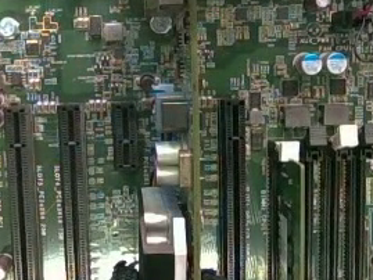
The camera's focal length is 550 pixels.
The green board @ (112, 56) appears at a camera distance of 20.8 cm.
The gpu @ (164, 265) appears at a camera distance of 13.3 cm.
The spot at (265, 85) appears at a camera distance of 21.5 cm.
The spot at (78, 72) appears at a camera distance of 20.7 cm.
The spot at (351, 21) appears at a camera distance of 21.2 cm.
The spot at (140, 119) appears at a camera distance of 21.1 cm.
